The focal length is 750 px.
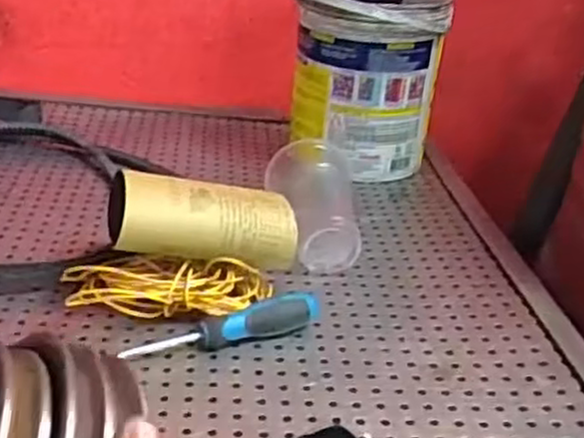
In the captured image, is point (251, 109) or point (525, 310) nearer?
point (525, 310)

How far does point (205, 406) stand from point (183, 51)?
2.071ft

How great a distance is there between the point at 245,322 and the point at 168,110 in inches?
20.13

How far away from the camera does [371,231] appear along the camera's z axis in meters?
0.776

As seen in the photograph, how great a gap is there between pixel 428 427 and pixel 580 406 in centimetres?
11.1

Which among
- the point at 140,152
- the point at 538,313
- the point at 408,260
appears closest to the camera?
the point at 538,313

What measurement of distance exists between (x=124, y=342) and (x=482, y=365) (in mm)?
270

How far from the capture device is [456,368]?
1.882 feet

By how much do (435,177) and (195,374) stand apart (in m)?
0.468

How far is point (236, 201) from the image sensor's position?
2.001 feet

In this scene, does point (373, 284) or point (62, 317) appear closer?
point (62, 317)

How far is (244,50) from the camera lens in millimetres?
1009

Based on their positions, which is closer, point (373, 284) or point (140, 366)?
point (140, 366)

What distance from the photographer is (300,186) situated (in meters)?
0.693

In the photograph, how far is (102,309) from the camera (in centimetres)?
58.8

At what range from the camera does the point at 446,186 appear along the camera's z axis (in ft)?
2.856

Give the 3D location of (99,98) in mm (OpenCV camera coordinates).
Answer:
(-269, -169, 1021)

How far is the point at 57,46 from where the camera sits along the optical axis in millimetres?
1014

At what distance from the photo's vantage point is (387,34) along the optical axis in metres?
0.782

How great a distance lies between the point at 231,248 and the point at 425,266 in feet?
0.689

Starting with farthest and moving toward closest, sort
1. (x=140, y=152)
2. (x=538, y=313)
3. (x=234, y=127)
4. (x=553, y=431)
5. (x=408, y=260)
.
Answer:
(x=234, y=127) → (x=140, y=152) → (x=408, y=260) → (x=538, y=313) → (x=553, y=431)

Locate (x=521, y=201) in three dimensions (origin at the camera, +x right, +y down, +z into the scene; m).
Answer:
(0.324, -0.026, 1.088)

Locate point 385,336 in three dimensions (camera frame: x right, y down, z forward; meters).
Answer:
(0.073, 0.093, 0.603)
